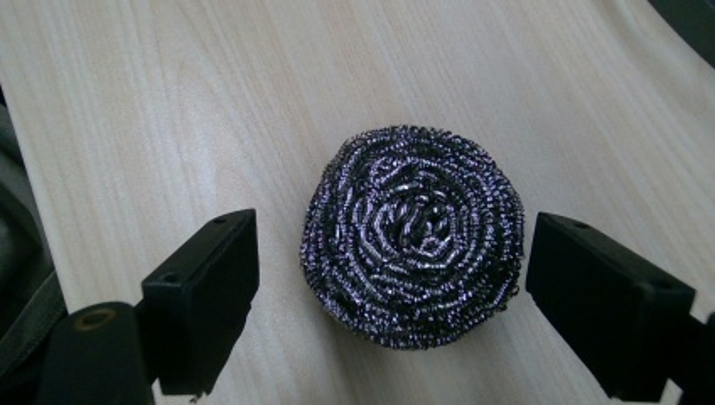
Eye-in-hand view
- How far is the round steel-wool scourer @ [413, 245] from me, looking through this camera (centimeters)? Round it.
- 9 centimeters
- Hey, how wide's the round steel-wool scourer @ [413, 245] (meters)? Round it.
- 0.06 meters
